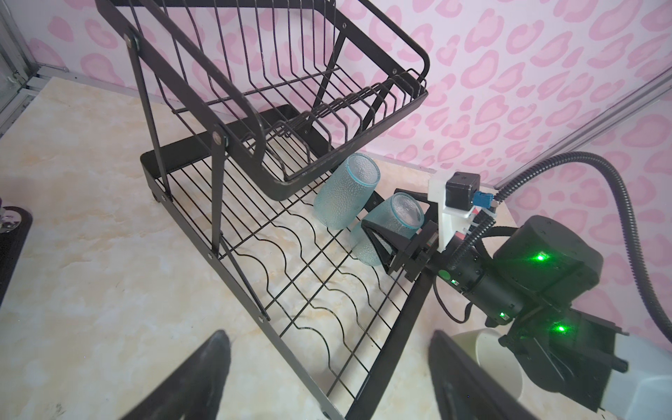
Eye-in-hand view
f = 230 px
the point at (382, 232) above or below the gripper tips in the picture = Above.
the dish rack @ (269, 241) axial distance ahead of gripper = 24.5 centimetres.
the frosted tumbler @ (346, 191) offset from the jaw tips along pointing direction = 26.4 centimetres.
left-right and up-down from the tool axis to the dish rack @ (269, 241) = Left 8.5 centimetres and down 11.6 centimetres.
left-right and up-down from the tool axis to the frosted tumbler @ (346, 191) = Right 3.3 centimetres and down 4.7 centimetres.
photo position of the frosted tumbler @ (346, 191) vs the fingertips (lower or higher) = Higher.
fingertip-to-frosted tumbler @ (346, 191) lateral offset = Right 3.3 centimetres.
